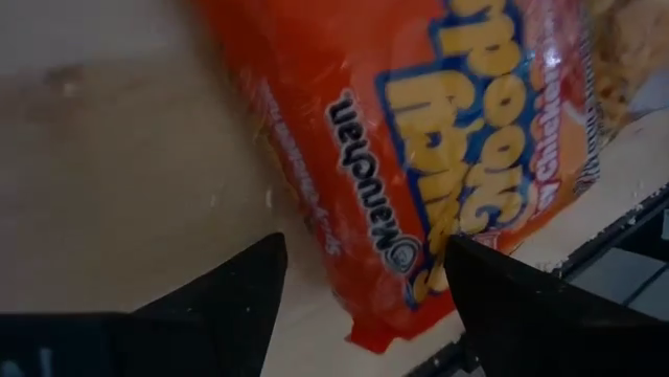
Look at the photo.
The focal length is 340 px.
1. From this vantage point, how far off is point <469, 316> (inches)? Leave out the unit.
4
2. Depth of point <422, 54> from the viewer (inches)? Leave out the unit.
3
3. Checking: how far is point <605, 218> from my camera right now (inches)? Leave out the unit.
9
